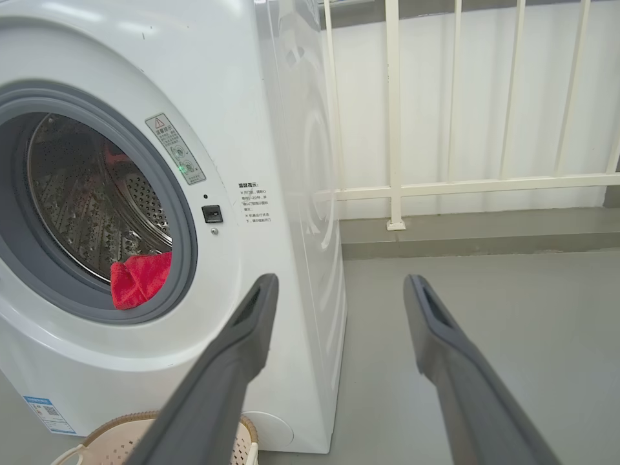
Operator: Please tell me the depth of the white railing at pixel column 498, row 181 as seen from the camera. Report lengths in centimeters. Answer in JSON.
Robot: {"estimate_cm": 115.8}
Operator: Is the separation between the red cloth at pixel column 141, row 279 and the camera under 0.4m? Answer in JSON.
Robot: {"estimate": false}
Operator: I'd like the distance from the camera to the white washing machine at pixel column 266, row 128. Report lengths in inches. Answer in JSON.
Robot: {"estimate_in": 12.8}
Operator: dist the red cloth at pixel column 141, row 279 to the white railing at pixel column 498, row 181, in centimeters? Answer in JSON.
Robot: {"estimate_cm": 119.0}
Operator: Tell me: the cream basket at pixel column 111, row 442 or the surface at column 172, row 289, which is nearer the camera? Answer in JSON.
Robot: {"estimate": "surface at column 172, row 289"}
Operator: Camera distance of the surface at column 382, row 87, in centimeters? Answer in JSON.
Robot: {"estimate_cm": 113.0}
